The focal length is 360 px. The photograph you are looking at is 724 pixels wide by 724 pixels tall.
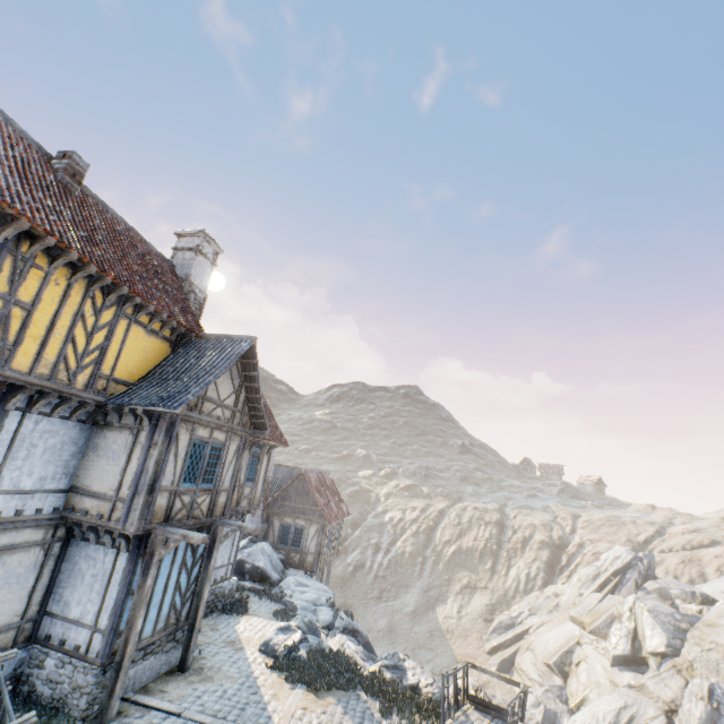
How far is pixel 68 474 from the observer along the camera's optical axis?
9523 mm

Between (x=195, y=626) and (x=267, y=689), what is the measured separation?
2748 millimetres

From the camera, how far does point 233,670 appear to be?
1097cm

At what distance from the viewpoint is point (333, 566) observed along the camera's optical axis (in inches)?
1783

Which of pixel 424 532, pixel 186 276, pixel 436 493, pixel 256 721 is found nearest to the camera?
pixel 256 721

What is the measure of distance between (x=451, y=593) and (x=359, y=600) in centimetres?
1090

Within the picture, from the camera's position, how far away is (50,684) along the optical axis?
27.6 feet

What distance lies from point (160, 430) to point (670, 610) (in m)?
36.1

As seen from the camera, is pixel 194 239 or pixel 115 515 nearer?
pixel 115 515

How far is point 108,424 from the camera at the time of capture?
32.7ft

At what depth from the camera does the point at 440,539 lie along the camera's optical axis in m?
51.8

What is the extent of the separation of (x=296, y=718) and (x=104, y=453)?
8.52 m

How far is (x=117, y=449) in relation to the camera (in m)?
9.67

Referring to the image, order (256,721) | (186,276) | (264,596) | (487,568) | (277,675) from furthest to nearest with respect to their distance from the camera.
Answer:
(487,568), (264,596), (186,276), (277,675), (256,721)

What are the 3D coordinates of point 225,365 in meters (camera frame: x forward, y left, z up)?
(11.01, 4.15, -0.12)

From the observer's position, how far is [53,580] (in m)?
9.36

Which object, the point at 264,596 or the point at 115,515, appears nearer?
the point at 115,515

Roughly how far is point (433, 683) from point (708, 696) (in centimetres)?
1931

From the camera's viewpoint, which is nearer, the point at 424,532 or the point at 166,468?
the point at 166,468

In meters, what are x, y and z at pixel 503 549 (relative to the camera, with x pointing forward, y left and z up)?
(49.56, -19.44, -25.63)

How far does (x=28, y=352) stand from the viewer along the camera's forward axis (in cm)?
777

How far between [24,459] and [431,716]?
1258 centimetres

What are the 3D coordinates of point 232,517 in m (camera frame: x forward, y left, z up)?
(15.66, 5.60, -6.73)
